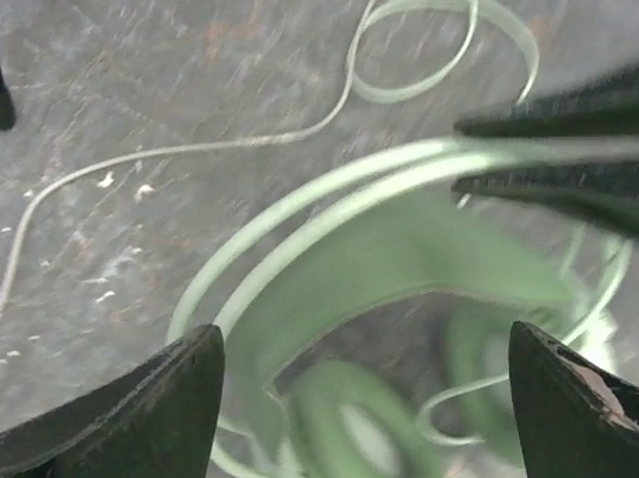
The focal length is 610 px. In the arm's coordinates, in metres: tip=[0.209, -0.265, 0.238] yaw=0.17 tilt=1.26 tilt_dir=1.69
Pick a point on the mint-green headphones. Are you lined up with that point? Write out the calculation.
Mint-green headphones: pixel (344, 467)
Where the gripper would land if it went straight down: (319, 414)
Offset right in the image ≈ 0.010 m
Offset up in the image ≈ -0.023 m
Image right, in the arm's axes = (cos(yaw), sin(yaw)) = (cos(0.17), sin(0.17)) = (0.986, 0.169)
Image up, in the arm's axes = (-sin(yaw), cos(yaw)) = (-0.169, 0.986)
Move = offset right * image right + offset up * image up = 0.010 * (0.986, 0.169) + (-0.023) * (-0.169, 0.986) = (0.014, -0.021) m
Target = tip + move = (0.209, -0.265) + (0.014, -0.021) = (0.223, -0.286) m
Distance to move = sqrt(0.014^2 + (-0.021)^2) = 0.025 m
Lined up (within 0.02 m)? 0.025 >= 0.02, so no
